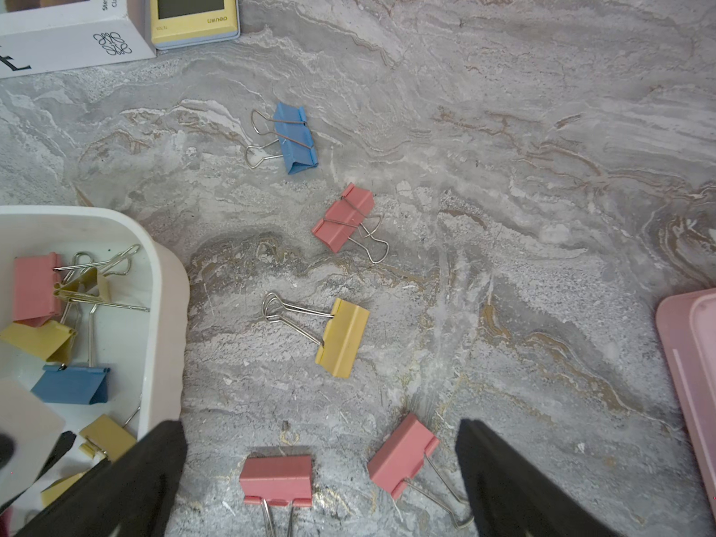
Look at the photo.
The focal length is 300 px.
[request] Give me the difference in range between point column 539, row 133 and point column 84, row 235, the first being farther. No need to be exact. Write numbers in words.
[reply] sixty-one millimetres
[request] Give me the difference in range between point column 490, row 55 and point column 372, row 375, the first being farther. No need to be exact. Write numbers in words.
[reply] forty millimetres
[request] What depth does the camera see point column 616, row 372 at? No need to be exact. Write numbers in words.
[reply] two hundred fifty-eight millimetres
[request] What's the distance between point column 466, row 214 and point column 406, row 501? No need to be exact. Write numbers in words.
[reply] two hundred fourteen millimetres
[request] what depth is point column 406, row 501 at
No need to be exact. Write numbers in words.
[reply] two hundred thirty-three millimetres
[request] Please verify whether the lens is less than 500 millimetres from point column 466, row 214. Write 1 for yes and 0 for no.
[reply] 1
